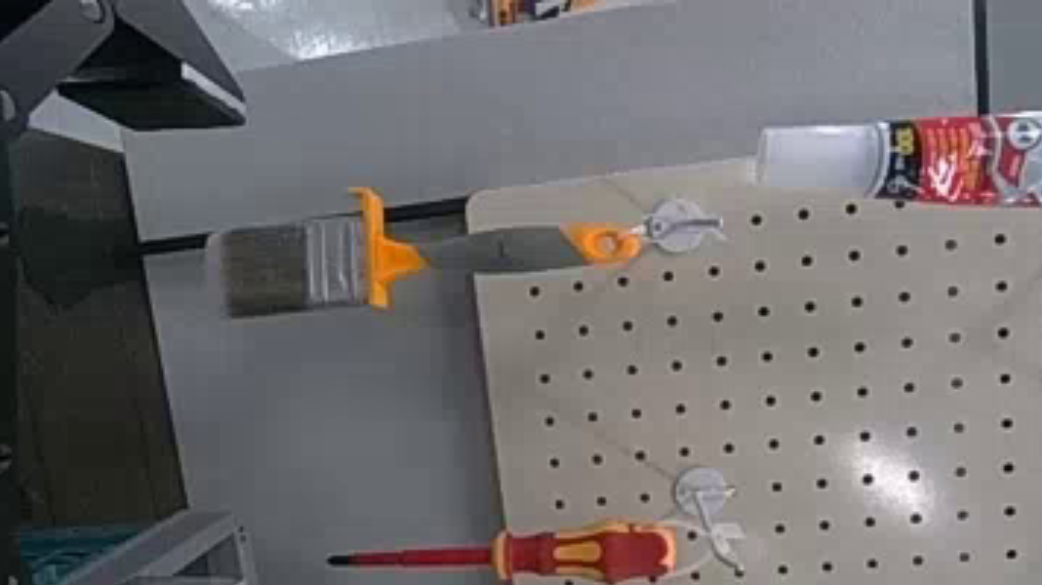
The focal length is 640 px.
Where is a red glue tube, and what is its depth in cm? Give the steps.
Position in the image: (1031, 159)
Edges: (961, 118), (961, 203)
Size in the image = 203 - 118 = 85 px
Physical size ≈ 3.8 cm
Depth = focal length × physical size / size in the image = 640 × 3.8 / 85 = 28.6 cm
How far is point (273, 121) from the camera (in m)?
0.45
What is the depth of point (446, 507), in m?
0.48
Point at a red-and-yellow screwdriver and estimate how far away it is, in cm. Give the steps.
Position in the image: (613, 551)
Edges: (396, 552), (674, 552)
Size in the image = 674 - 396 = 278 px
Physical size ≈ 15.8 cm
Depth = focal length × physical size / size in the image = 640 × 15.8 / 278 = 36.4 cm
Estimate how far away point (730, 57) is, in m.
0.42
